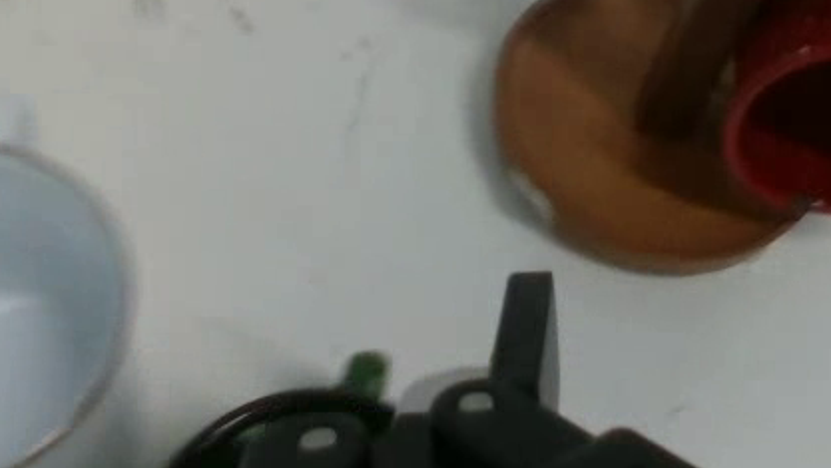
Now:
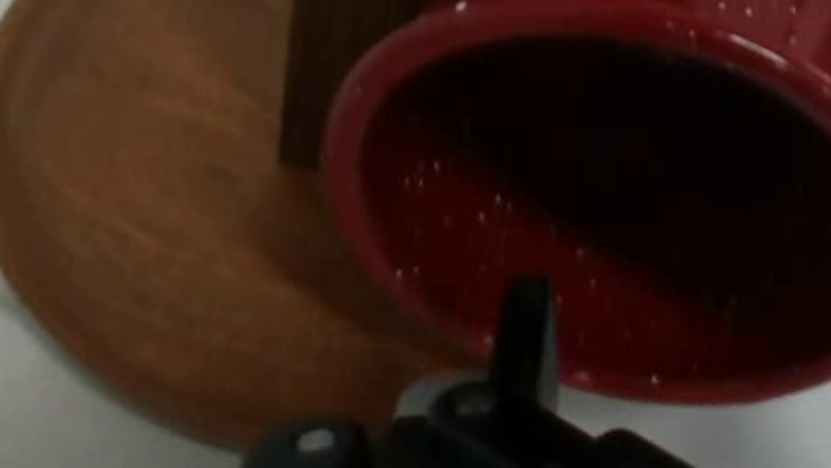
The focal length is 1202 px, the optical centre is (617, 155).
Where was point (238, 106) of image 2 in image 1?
[604, 103]
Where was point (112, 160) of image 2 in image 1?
[557, 139]
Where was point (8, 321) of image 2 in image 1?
[533, 225]
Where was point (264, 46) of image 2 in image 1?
[604, 69]
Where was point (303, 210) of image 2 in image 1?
[653, 151]
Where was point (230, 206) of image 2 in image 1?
[619, 154]
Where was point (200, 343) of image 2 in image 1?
[630, 222]
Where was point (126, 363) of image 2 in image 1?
[601, 235]
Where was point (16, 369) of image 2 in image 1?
[545, 247]
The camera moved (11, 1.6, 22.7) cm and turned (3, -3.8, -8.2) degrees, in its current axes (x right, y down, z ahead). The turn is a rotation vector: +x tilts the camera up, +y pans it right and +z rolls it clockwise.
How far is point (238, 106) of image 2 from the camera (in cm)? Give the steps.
Same point in image 1: (604, 103)
Lens distortion: small
Without the rotation = (604, 103) rotated by (-3, 3.8, 8.2) degrees = (687, 170)
Parallax in x = 687 − 238 = 449 px
Pixels from centre = 687 − 617 = 70 px
Depth = (focal length × move right − pixels from centre × move ahead) ÷ parallax = (1202 × 11 − 70 × 22.7) ÷ 449 = (13222 − 1589) ÷ 449 = 11633 ÷ 449 = 25.9 cm
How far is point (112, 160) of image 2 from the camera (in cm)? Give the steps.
Same point in image 1: (557, 139)
Lens distortion: small
Without the rotation = (557, 139) rotated by (-3, 3.8, 8.2) degrees = (635, 199)
Parallax in x = 635 − 112 = 523 px
Pixels from centre = 635 − 617 = 18 px
Depth = (focal length × move right − pixels from centre × move ahead) ÷ parallax = (1202 × 11 − 18 × 22.7) ÷ 523 = (13222 − 408.6) ÷ 523 = 12813.4 ÷ 523 = 24.5 cm
